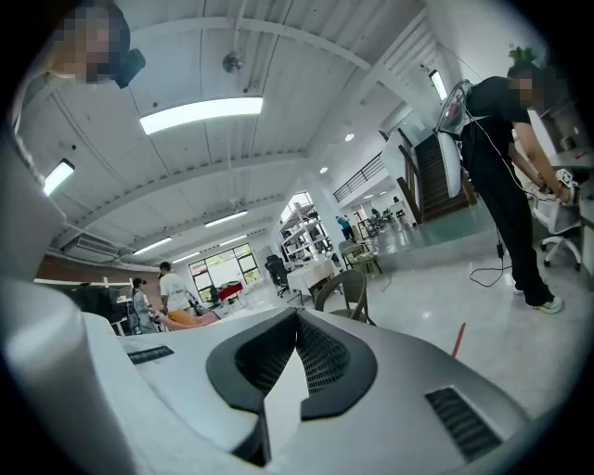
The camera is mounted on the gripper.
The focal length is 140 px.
3D distance between pixel (299, 275) and pixel (241, 136): 2.10 m.
closer one (pixel (217, 131), pixel (318, 143)): Pixel (217, 131).
camera proximity pixel (241, 136) vs pixel (402, 294): Pixel (402, 294).
pixel (269, 173) vs pixel (299, 275) farther: Pixel (269, 173).
pixel (180, 153) depth from viewpoint: 1.40 m.
